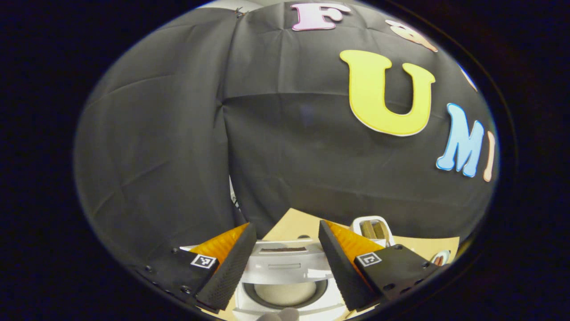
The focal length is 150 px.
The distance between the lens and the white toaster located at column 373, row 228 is 337 mm.
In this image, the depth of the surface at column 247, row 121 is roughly 592 mm.
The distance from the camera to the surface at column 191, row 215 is 593 mm.
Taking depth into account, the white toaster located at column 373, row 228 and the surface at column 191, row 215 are 827 mm apart.
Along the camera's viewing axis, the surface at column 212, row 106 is 553 mm out.
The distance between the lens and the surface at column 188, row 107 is 464 mm.
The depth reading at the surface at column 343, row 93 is 393 mm.
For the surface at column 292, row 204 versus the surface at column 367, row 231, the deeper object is the surface at column 292, row 204.
